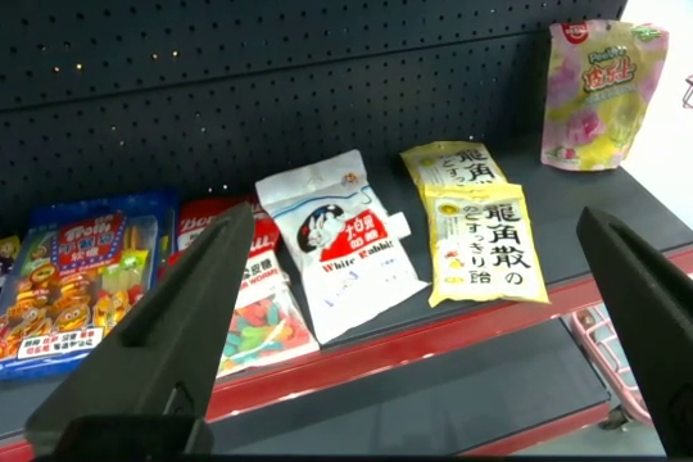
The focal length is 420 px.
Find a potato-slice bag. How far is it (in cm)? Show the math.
Pixel: (445, 162)
Edge pixels: (409, 170), (493, 159)
Apparent span = sqrt((493 - 409)^2 + (170 - 159)^2) = 85 px
Real span: about 12.6 cm
Depth = focal length * real span / apparent span = 420 * 12.6 / 85 = 62.3 cm
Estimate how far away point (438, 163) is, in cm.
62.0
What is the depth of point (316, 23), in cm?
49.3
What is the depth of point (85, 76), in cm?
45.6
